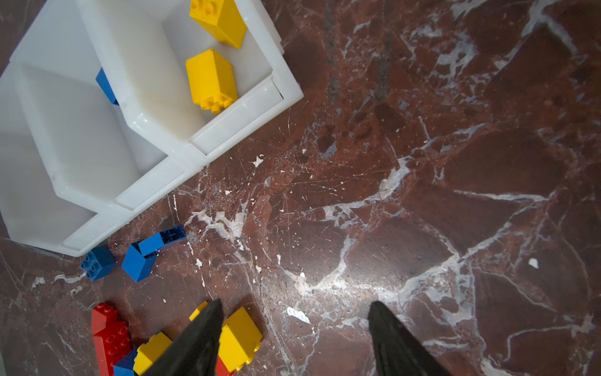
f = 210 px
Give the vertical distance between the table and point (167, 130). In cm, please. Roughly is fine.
Its height is 6 cm.
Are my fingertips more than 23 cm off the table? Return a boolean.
false
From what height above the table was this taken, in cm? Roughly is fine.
It's 20 cm up.
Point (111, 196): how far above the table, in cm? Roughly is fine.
Its height is 5 cm.
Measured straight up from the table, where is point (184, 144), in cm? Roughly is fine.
It's 5 cm up.
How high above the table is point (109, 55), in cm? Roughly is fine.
It's 8 cm up.
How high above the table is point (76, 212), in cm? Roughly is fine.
Its height is 2 cm.
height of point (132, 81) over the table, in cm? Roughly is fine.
Its height is 8 cm.
